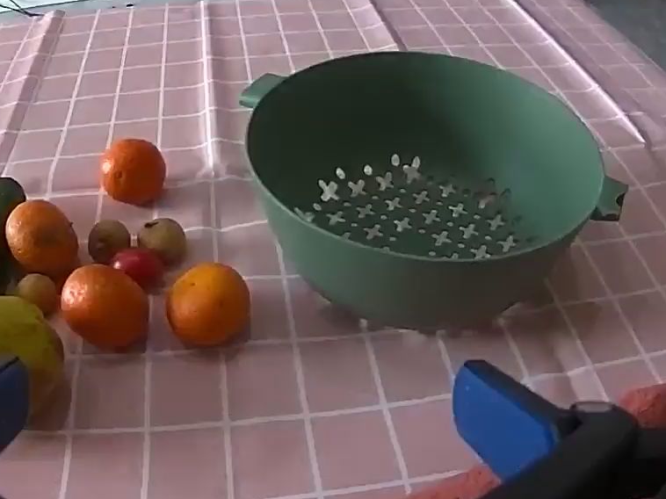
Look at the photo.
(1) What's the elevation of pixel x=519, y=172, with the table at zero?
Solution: 2.7 cm
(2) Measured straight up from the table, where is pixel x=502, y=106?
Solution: 5.9 cm
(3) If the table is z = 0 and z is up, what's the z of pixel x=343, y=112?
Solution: 4.9 cm
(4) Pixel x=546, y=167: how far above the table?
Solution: 4.2 cm
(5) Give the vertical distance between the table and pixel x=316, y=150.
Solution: 3.3 cm
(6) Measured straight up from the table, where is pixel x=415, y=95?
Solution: 5.4 cm
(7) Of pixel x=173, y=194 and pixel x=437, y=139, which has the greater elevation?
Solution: pixel x=437, y=139
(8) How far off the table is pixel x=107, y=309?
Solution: 3.0 cm
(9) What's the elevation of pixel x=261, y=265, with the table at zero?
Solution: 0.0 cm
